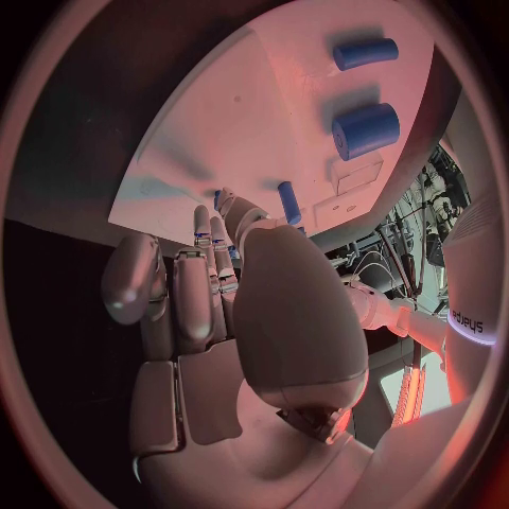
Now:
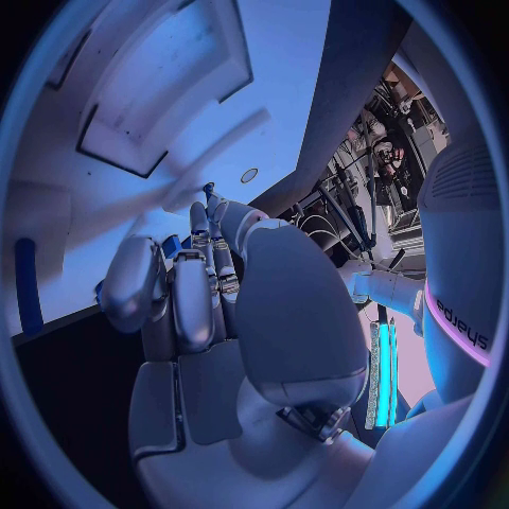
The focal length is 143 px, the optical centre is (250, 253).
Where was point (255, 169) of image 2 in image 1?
[354, 206]
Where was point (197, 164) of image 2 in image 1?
[339, 197]
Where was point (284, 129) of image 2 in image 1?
[372, 190]
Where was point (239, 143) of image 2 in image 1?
[356, 193]
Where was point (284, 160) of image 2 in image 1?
[366, 205]
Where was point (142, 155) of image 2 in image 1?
[342, 189]
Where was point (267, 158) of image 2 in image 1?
[361, 202]
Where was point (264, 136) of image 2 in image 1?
[365, 192]
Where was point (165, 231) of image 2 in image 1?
[303, 223]
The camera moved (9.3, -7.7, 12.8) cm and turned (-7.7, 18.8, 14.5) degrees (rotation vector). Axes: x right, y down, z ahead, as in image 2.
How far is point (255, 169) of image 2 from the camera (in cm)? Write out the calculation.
Same point in image 1: (354, 206)
Lens distortion: too large to triangulate
Depth by eye ~ 15.4 cm
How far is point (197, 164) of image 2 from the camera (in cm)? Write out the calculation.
Same point in image 1: (339, 197)
Lens distortion: too large to triangulate
Depth by eye ~ 10.0 cm
